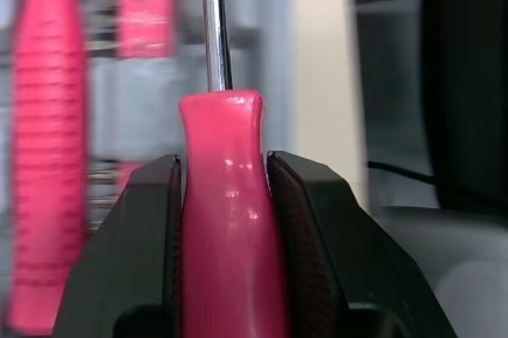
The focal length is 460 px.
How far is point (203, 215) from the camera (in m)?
0.084
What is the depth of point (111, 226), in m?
0.070
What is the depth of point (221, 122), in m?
0.092
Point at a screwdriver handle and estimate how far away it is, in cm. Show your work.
Position in the image: (49, 154)
Opposite edges: (14, 158), (86, 160)
Size in the image = √((86 − 14)² + (160 − 158)²) = 72 px
Actual size ≈ 2.0 cm
Distance = focal length × actual size ÷ size in the image = 460 × 2.0 ÷ 72 = 12.8 cm
